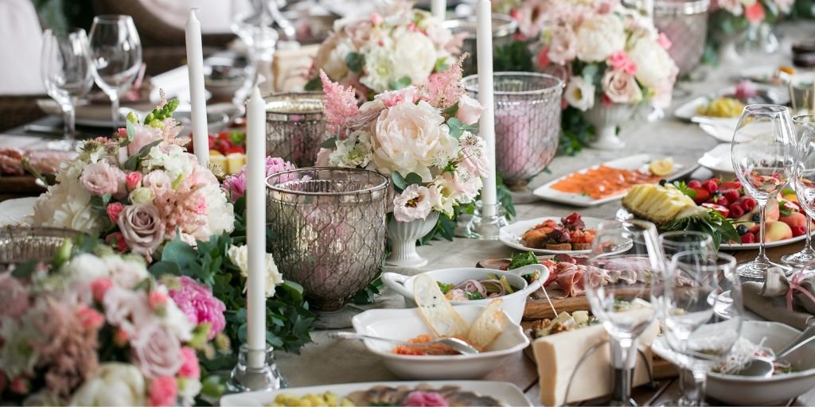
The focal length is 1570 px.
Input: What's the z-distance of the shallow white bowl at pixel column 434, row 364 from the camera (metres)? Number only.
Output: 1.597
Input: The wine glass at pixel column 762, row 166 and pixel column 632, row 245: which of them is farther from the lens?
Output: wine glass at pixel column 762, row 166
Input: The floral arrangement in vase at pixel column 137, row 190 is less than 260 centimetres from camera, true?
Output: yes
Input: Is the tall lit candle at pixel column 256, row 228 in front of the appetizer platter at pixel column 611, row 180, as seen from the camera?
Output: yes
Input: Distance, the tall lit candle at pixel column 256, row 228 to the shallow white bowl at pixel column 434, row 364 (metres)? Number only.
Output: 0.228
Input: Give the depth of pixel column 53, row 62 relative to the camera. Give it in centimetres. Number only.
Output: 246.8
